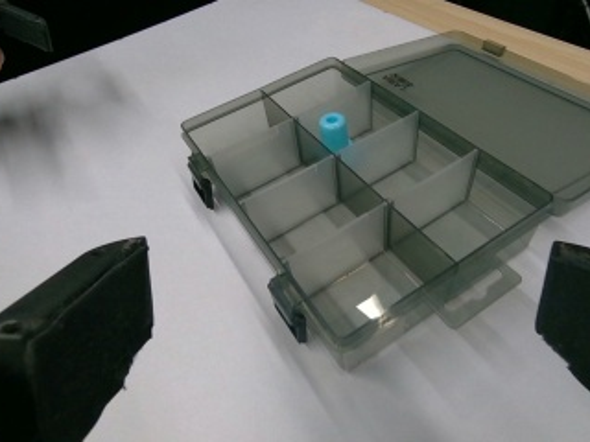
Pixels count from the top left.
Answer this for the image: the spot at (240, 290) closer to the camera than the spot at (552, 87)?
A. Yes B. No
A
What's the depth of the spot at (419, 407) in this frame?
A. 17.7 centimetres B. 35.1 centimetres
A
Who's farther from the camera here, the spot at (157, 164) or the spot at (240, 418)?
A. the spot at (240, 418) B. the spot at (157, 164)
B
